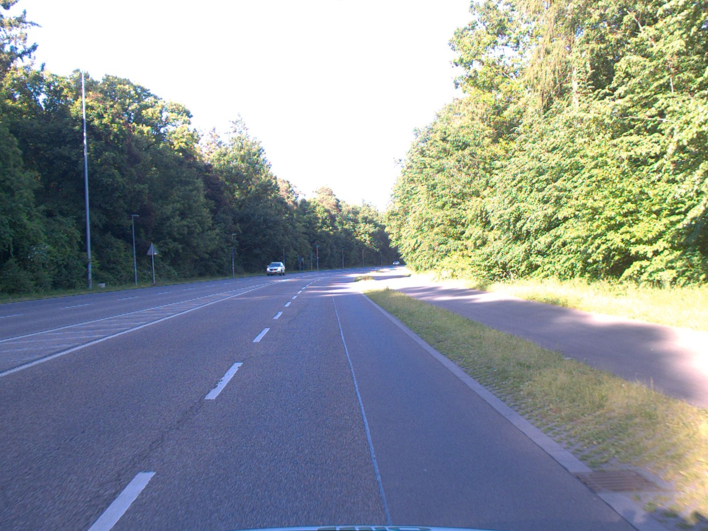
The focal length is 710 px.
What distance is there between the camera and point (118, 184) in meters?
51.1

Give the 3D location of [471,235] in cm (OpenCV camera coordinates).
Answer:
(773, -190, 4713)

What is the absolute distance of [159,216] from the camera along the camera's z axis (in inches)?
2596

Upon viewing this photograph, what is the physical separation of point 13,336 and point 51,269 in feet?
94.9

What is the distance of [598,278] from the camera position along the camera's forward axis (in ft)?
83.3

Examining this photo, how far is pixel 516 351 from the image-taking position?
12.1 m

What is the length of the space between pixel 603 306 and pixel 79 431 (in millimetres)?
16793

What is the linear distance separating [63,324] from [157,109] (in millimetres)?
53886

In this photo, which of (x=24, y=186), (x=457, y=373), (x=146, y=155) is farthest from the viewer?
(x=146, y=155)

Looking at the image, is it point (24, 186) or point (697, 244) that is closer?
point (697, 244)

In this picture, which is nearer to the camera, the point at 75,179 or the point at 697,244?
the point at 697,244

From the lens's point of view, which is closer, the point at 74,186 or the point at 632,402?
the point at 632,402

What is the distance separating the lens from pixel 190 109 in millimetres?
71504

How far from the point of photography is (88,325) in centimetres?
1816

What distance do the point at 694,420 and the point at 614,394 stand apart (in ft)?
4.68

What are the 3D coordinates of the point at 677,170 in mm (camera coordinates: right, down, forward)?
(6949, -1950, 15502)

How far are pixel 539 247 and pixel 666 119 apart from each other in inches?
658

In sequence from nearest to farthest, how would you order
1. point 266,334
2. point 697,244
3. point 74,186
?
1. point 266,334
2. point 697,244
3. point 74,186

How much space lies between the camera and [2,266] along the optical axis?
38.3 m

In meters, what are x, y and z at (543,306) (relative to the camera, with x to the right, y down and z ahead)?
(6.05, 1.25, 22.97)

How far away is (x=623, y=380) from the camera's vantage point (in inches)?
358

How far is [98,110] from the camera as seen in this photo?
49.8 m

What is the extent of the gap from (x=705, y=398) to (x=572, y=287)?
62.4ft
